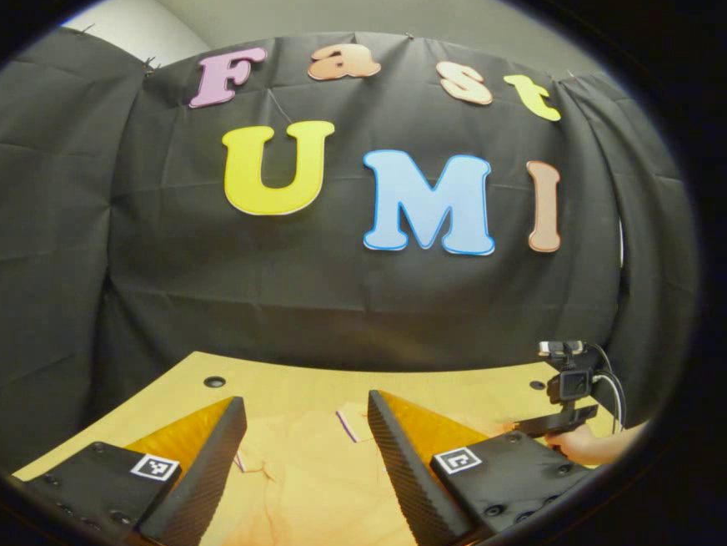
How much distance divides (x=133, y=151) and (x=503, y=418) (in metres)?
1.508

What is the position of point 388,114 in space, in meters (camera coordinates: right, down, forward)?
(0.107, -0.542, 0.685)

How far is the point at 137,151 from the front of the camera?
631 millimetres

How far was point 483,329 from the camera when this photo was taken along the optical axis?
75.8cm

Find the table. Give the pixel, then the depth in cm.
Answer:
(285,387), 57.9 cm

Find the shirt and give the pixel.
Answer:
[302,488]

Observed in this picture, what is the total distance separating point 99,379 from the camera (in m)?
0.609

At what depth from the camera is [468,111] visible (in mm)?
694

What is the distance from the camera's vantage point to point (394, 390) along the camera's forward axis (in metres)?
0.615

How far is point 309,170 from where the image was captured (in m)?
0.705

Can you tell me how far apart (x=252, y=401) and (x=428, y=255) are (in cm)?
61.8

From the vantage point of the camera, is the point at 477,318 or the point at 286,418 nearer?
the point at 286,418

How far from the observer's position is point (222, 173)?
2.241 feet

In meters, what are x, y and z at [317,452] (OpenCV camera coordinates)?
(-0.058, 0.355, 0.364)

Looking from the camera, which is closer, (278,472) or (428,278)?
(278,472)

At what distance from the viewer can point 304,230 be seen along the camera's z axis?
0.718m

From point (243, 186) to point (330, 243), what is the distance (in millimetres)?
323

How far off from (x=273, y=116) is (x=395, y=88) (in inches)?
16.45

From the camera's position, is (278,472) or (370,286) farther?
(370,286)
